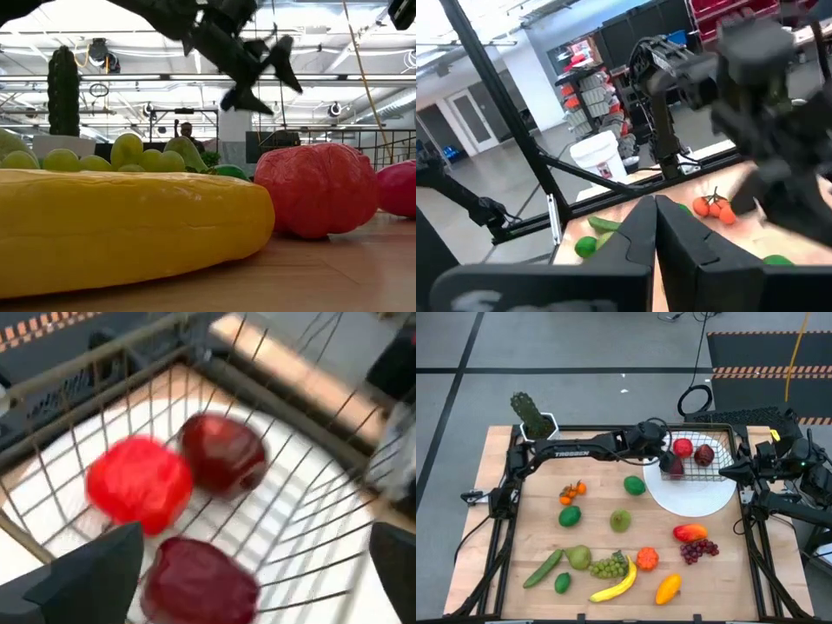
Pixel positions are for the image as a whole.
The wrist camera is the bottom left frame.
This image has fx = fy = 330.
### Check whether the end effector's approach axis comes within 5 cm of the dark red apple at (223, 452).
Yes

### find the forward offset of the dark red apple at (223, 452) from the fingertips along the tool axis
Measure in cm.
16.9 cm ahead.

